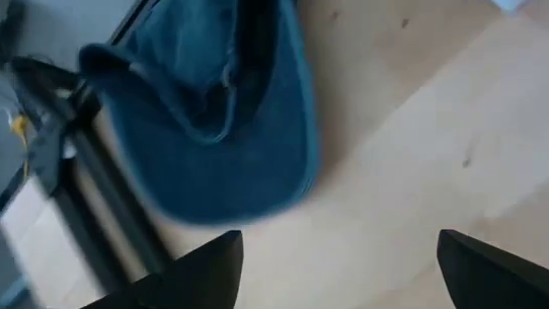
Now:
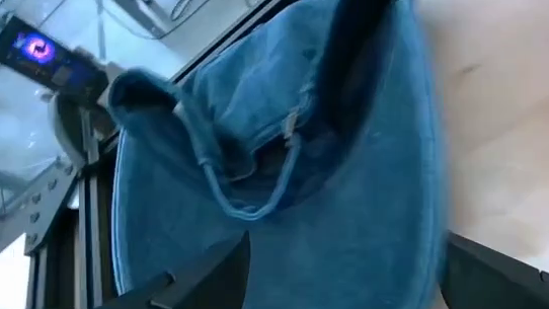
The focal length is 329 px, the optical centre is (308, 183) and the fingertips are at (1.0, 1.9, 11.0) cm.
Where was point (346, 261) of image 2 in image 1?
[275, 156]
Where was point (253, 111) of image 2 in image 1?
[196, 64]
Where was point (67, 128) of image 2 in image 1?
[35, 92]
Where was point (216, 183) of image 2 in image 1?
[187, 125]
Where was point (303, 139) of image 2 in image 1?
[236, 85]
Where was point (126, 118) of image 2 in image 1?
[98, 82]
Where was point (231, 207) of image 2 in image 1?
[200, 137]
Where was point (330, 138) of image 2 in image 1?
[255, 75]
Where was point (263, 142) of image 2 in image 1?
[209, 87]
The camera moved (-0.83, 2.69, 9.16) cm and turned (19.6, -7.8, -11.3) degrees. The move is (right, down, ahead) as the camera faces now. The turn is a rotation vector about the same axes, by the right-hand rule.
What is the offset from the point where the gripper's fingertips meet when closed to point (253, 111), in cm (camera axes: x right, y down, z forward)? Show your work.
In image 1: (196, 64)
Lens distortion: small
With the camera's turn undone = (196, 64) rotated by (-19.6, 7.8, 11.3) degrees = (262, 169)
Shift in y = 169 - 111 = 58 px
Pixels from centre = 169 - 183 = -14 px
Depth = (focal length * move down - pixels from centre * move ahead) / shift = (329 * 2.69 - (-14) * 9.16) / 58 = (885.01 - (-128.24)) / 58 = 1013.25 / 58 = 17.5 cm
Right of the camera = (x - centre x) * depth / focal length = (253 - 308) * 17.5 / 329 = -2.9 cm
Down from the camera = (y - centre y) * depth / focal length = (111 - 183) * 17.5 / 329 = -3.8 cm
Offset = (right, down, depth) - fingertips = (-2.9, -3.8, 17.5) - (1.0, 1.9, 11.0) = (-3.9, -5.7, 6.5) cm
If I closed now, would that point be between the fingertips? no
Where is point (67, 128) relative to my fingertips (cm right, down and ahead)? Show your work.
In image 1: (35, 92)
Lens distortion: small
With the camera's turn undone = (35, 92) rotated by (-19.6, 7.8, 11.3) degrees = (124, 169)
Shift in x = 124 - 67 = 57 px
Pixels from centre = 124 - 308 = -184 px
Depth = (focal length * move right - pixels from centre * move ahead) / shift = (329 * (-0.83) - (-184) * 9.16) / 57 = (-273.07 - (-1685.44)) / 57 = 1412.37 / 57 = 24.8 cm
Right of the camera ≈ -18.4 cm
Down from the camera ≈ -4.3 cm
Offset = (right, down, depth) - fingertips = (-18.4, -4.3, 24.8) - (1.0, 1.9, 11.0) = (-19.4, -6.2, 13.8) cm
If I closed now, would that point be between the fingertips? no
